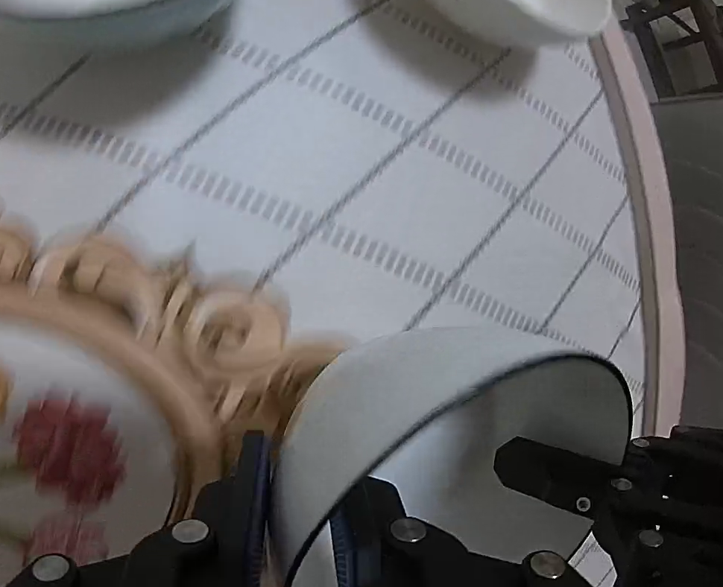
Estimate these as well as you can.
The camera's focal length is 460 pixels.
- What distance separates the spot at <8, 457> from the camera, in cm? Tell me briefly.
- 12.6 cm, roughly.
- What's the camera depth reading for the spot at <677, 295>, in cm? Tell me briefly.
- 27.3 cm, roughly.
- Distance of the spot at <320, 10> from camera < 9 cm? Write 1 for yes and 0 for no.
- 0
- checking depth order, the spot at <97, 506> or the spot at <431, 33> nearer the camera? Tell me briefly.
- Going with the spot at <97, 506>.
